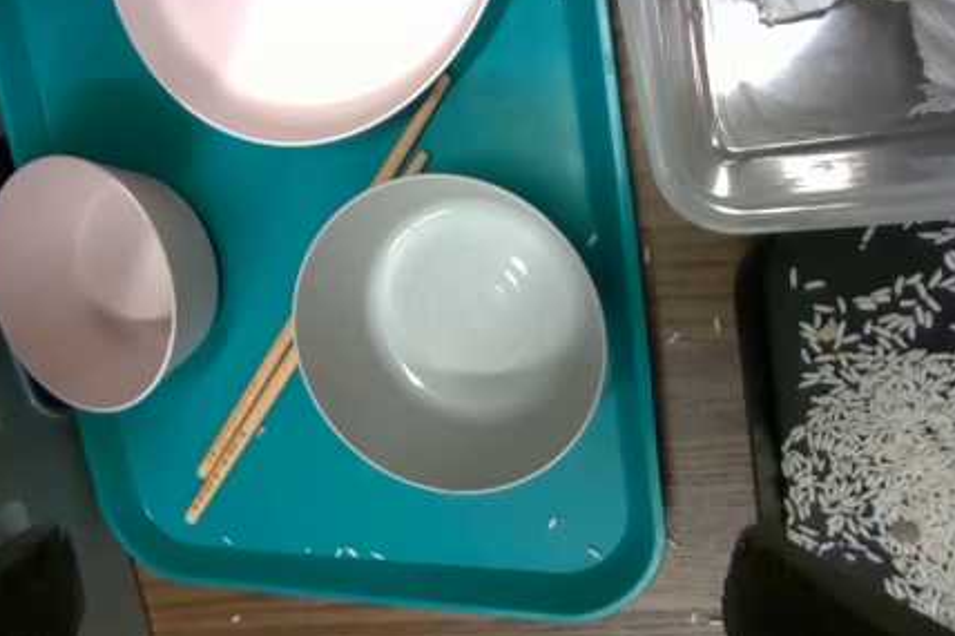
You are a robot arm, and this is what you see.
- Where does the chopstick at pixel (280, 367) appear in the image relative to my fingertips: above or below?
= above
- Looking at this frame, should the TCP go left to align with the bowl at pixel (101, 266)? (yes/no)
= yes
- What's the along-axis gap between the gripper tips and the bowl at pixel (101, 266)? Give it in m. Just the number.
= 0.278
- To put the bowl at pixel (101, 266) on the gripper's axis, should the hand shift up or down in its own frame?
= down
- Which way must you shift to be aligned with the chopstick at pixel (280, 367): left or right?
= left
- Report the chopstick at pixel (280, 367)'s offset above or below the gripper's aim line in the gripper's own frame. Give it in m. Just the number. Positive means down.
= 0.103
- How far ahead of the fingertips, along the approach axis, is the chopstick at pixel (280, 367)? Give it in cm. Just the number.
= 23.0
